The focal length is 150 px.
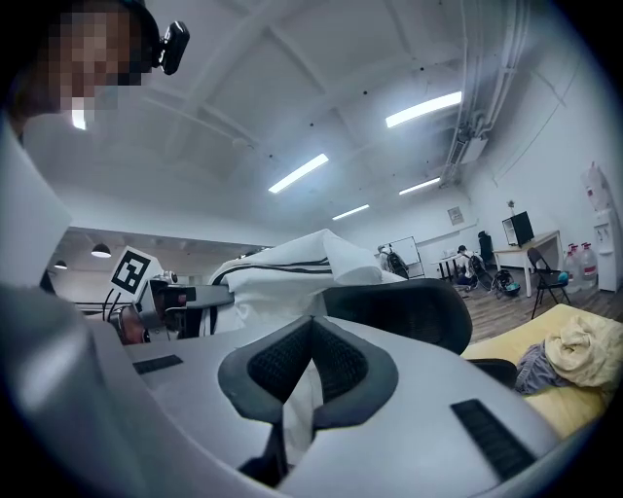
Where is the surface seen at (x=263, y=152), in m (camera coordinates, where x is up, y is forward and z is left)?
(2.089, 2.838, 1.084)

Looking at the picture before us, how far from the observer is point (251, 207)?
169.19 inches

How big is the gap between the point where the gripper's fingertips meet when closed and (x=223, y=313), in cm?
14.1

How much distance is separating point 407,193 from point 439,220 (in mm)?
1512

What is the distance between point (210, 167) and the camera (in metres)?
2.821

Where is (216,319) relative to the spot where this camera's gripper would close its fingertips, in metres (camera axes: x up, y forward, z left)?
(-0.047, 0.062, 0.124)

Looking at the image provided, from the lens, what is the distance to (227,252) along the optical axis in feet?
21.741

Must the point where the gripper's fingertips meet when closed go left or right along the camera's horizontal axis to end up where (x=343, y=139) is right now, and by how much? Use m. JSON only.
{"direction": "right", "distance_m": 0.688}

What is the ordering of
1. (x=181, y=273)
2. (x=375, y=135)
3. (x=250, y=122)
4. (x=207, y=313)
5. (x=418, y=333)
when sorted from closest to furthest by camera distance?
(x=207, y=313), (x=418, y=333), (x=250, y=122), (x=375, y=135), (x=181, y=273)

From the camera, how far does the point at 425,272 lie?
4.411 m

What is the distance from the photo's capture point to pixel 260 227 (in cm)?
447.6

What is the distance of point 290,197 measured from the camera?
4.656 metres

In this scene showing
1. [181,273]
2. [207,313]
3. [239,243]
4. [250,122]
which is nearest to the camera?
[207,313]

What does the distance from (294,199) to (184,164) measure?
3296mm

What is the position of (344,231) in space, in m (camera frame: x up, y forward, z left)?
(0.624, 6.180, -1.357)

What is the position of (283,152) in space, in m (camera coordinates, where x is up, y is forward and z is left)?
(2.124, 2.945, 0.643)

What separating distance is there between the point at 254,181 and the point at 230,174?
666 mm

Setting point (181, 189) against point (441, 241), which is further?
point (441, 241)

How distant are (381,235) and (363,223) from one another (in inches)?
34.54

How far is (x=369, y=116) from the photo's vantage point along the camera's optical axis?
7.350 ft

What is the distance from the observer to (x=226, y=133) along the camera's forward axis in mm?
1578

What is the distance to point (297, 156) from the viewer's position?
10.245ft

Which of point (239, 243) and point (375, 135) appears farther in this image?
point (239, 243)

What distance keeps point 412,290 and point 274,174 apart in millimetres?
4063

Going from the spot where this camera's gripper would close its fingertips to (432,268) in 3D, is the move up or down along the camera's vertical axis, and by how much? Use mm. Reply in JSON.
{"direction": "down", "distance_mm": 735}

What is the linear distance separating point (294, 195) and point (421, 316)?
472.8 centimetres

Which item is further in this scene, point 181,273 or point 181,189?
point 181,273
